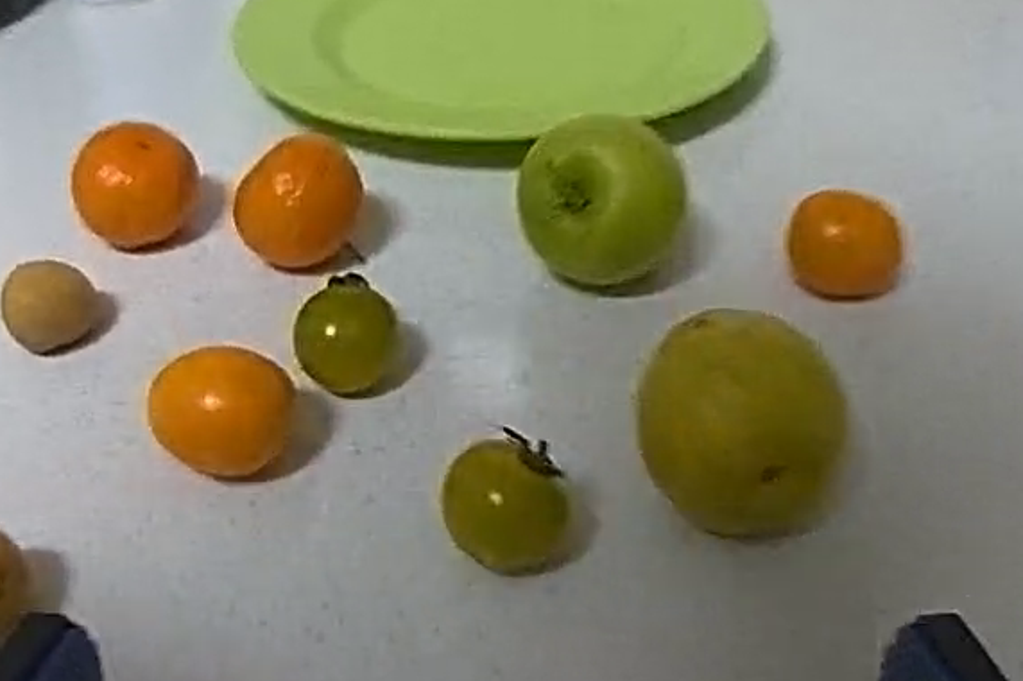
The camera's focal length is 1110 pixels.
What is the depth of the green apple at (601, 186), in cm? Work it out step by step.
True size ≈ 4.9 cm
Edges: (601, 115), (601, 287)
Size in the image = 287 − 115 = 172 px
Depth = focal length × true size ÷ size in the image = 1110 × 4.9 ÷ 172 = 31.6 cm
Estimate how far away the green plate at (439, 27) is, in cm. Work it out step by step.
True size ≈ 21.8 cm
Edges: (235, 30), (767, 30)
Size in the image = 767 − 235 = 532 px
Depth = focal length × true size ÷ size in the image = 1110 × 21.8 ÷ 532 = 45.5 cm
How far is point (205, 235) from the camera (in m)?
0.358
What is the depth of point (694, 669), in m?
0.225
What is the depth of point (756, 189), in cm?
37.1
